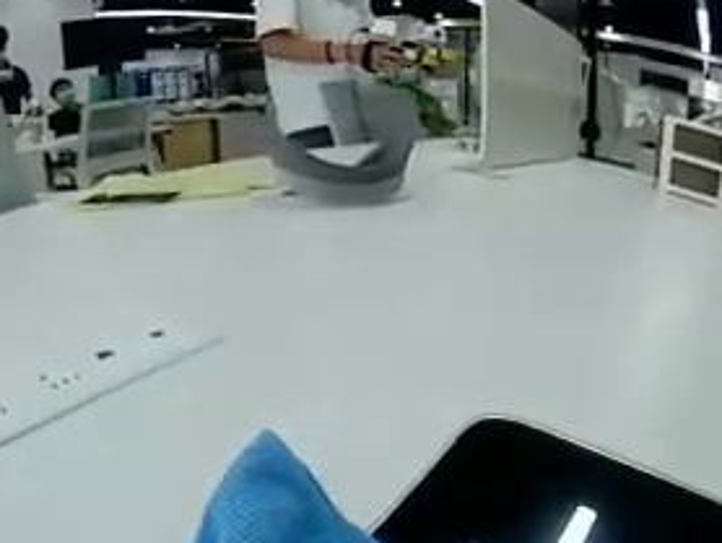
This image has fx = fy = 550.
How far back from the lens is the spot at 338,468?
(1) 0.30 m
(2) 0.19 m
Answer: 2
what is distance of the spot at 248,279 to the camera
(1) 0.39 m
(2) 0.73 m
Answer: 1
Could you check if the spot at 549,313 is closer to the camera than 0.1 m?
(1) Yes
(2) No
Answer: 2
